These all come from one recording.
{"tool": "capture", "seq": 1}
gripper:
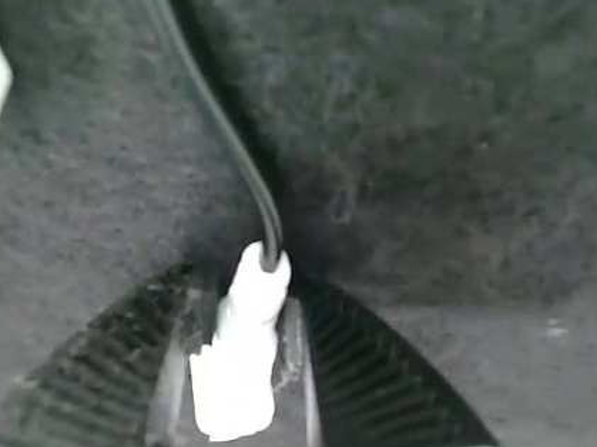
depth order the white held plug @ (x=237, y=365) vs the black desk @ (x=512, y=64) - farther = white held plug
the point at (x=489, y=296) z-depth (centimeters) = 11.0
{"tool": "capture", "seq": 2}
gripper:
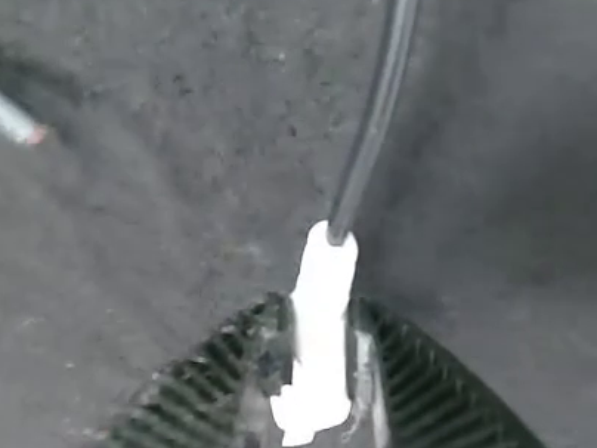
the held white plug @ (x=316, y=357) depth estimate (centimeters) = 12.4
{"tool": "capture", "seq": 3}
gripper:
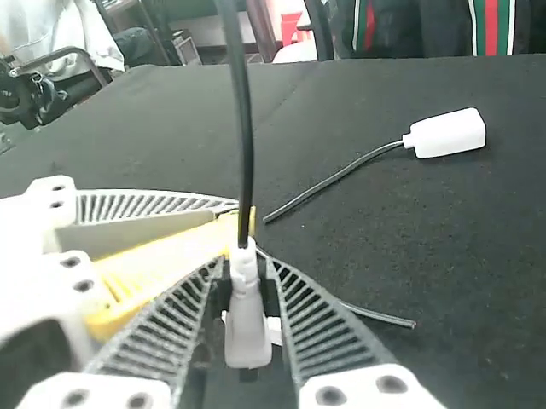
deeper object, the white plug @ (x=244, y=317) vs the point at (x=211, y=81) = point at (x=211, y=81)
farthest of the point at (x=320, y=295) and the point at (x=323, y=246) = point at (x=323, y=246)
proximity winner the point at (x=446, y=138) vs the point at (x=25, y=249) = point at (x=25, y=249)
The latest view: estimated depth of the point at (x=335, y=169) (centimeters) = 34.1
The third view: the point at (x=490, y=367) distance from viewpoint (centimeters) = 19.6
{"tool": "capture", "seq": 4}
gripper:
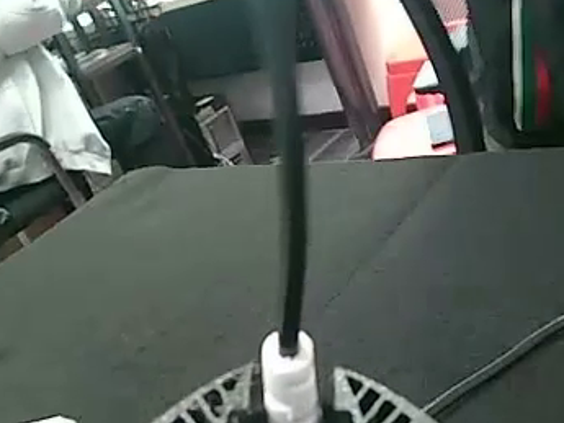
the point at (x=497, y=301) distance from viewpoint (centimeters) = 33.7
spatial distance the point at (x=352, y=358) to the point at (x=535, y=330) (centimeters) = 8.4
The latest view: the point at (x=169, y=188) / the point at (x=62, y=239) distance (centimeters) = 9.3
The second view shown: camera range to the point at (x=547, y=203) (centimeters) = 11.5
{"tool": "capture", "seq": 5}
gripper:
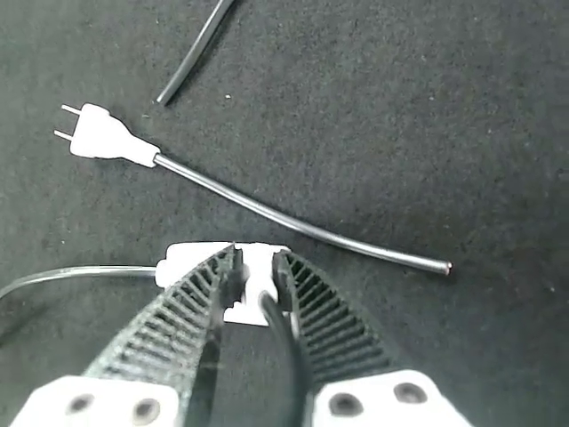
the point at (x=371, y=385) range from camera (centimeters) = 7.8
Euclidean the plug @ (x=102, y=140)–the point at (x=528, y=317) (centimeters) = 18.3
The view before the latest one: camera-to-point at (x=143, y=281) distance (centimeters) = 49.5
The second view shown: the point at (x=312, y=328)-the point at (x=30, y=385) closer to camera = point at (x=312, y=328)
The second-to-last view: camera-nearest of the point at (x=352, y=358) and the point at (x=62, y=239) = point at (x=352, y=358)
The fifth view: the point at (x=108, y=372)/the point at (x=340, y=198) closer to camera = point at (x=108, y=372)
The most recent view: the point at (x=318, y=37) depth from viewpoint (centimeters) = 16.1
